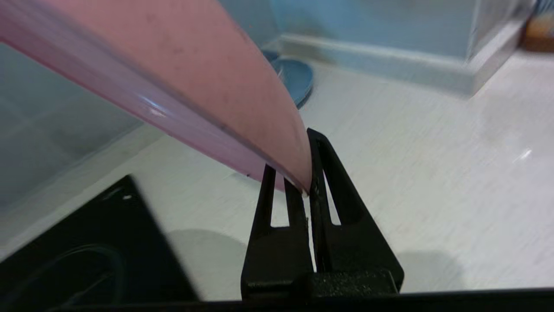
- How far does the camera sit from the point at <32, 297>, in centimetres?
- 39.9cm
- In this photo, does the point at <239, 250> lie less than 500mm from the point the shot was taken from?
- Yes
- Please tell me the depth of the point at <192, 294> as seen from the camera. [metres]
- 0.301m
